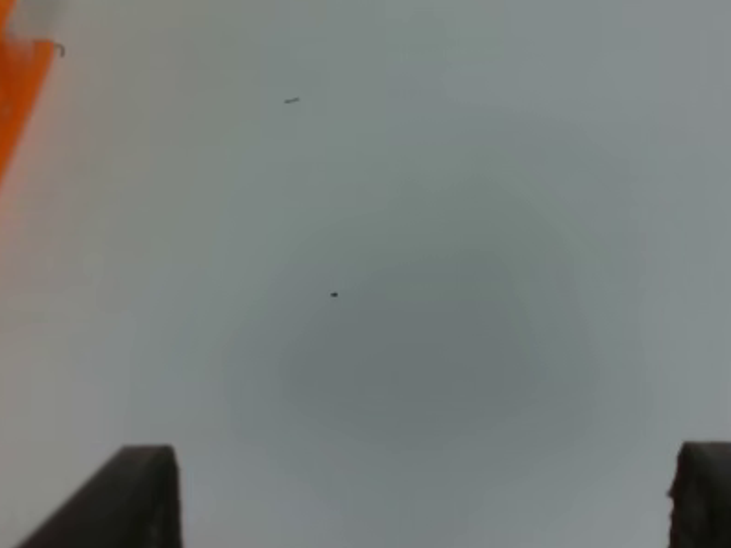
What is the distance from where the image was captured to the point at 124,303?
0.46 m

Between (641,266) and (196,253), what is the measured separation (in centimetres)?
18.7

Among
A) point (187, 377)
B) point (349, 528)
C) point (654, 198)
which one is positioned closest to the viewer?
point (349, 528)

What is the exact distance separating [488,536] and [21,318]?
0.677ft

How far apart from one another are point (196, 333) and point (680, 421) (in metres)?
0.19

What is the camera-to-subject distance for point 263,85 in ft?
1.78

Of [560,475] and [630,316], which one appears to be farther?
[630,316]

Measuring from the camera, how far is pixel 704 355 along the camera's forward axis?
0.44 m

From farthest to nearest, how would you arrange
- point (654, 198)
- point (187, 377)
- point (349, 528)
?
point (654, 198) → point (187, 377) → point (349, 528)

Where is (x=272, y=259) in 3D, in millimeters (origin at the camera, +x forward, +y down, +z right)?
(475, -6, -39)

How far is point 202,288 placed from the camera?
0.47 metres

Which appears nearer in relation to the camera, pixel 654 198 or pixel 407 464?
pixel 407 464

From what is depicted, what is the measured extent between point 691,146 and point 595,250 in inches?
3.15

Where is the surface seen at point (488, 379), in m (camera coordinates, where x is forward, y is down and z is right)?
(0.435, 0.041, 0.047)

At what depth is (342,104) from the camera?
534 mm

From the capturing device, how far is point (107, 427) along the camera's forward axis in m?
0.43

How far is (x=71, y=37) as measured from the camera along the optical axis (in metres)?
0.57

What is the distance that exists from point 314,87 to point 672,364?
21.8cm

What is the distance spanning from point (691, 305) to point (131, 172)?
0.25 m

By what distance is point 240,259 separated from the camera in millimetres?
476

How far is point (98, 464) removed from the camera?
16.44 inches

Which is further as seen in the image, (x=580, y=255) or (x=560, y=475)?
(x=580, y=255)

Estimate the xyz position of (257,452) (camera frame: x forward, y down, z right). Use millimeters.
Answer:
(418, 66, -40)
